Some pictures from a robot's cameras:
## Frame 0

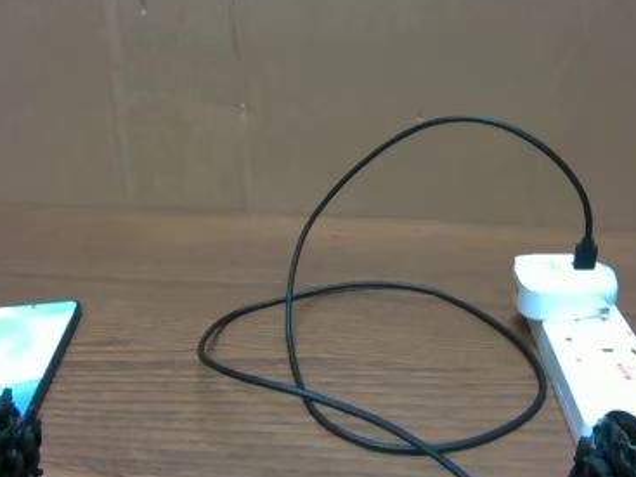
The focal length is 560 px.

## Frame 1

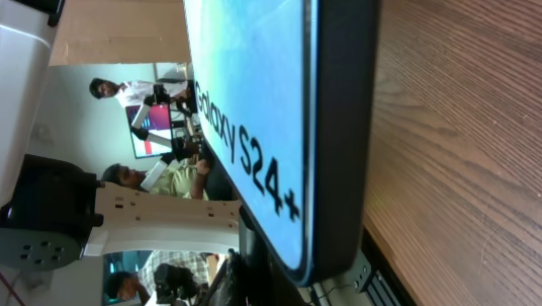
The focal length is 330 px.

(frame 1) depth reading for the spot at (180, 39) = 802 mm
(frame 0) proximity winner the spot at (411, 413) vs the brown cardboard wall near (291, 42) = The spot at (411, 413)
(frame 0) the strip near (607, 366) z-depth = 357 mm
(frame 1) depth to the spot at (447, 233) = 331 mm
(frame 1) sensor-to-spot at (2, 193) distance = 257 mm
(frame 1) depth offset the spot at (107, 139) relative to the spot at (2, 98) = 3382 mm
